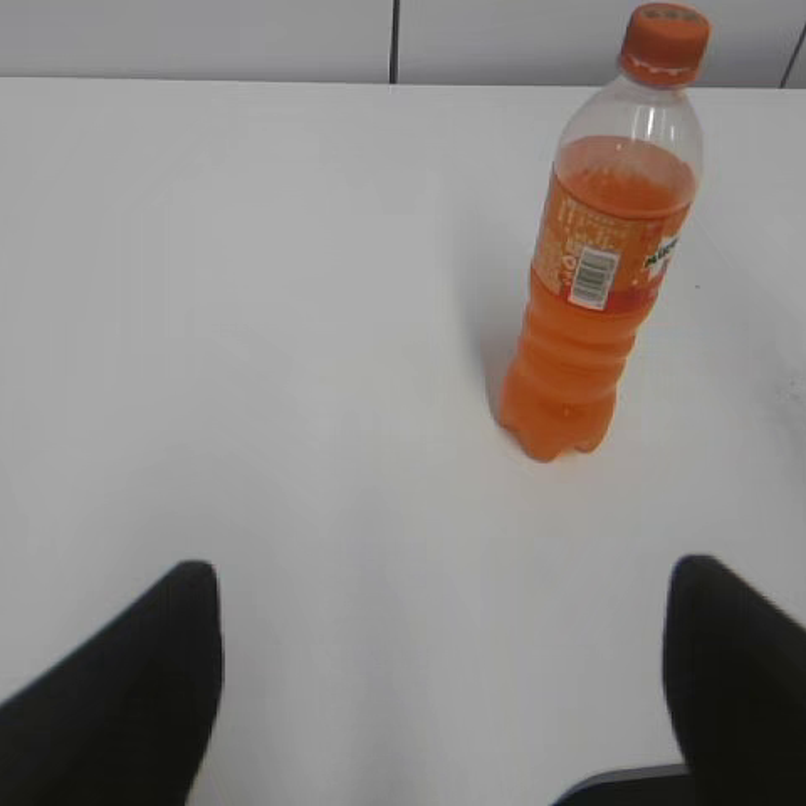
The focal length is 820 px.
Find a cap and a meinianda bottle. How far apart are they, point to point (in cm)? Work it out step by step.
Cap: pixel (665, 41), depth ≈ 25.7 cm
Meinianda bottle: pixel (586, 294), depth ≈ 31.2 cm
Offset in the image plane ≈ 7.4 cm
Depth offset = 31.2 - 25.7 = 5.5 cm
Straight-line distance = √(offset in the image plane² + depth offset²) = √(7.4² + 5.5²) = 9.2 cm
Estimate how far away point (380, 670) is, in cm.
30.3
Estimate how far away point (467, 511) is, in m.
0.352
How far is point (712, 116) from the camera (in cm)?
60.6
